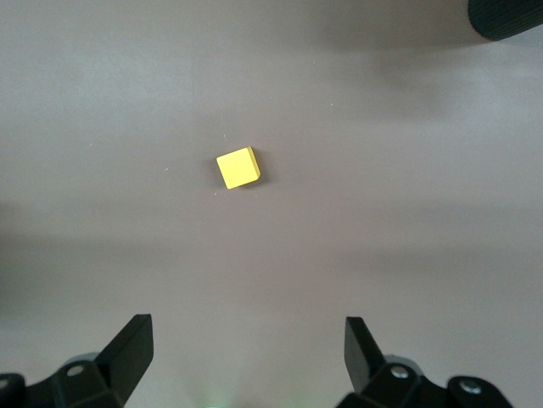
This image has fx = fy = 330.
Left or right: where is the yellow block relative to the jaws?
left
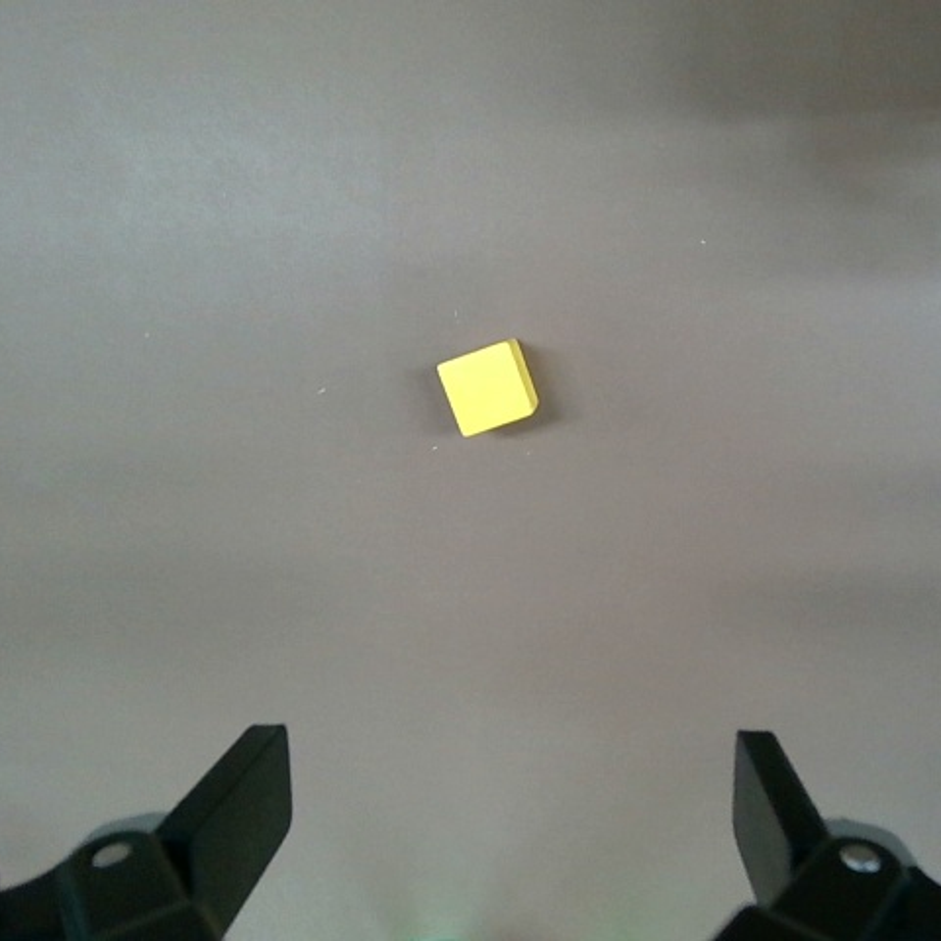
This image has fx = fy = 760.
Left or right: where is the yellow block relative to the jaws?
left
